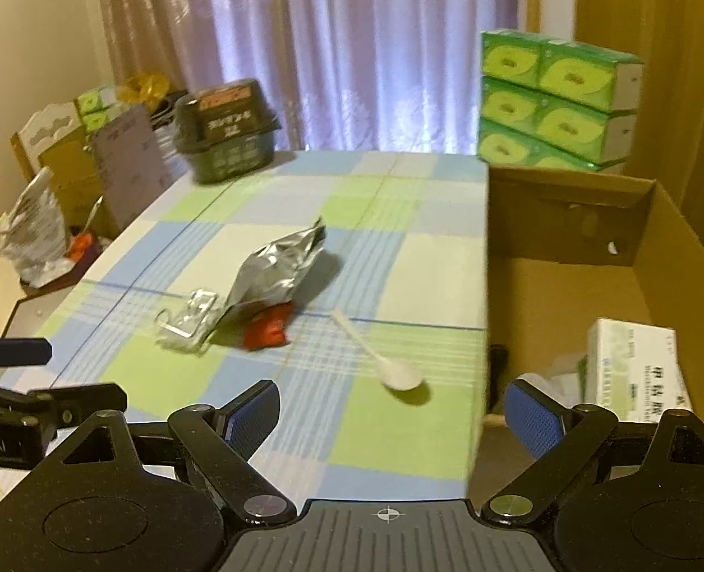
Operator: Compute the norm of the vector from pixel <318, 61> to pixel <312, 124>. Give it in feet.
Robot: distance from pixel <318, 61> to pixel <312, 124> is roughly 0.9 feet
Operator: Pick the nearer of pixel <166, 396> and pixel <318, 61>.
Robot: Depth-wise, of pixel <166, 396> and pixel <318, 61>, the nearer is pixel <166, 396>.
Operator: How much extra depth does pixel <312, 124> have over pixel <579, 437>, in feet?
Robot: The front-to-back separation from pixel <579, 437> back to pixel <312, 124> is 5.1 feet.
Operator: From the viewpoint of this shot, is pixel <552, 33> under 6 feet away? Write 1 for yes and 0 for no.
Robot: 1
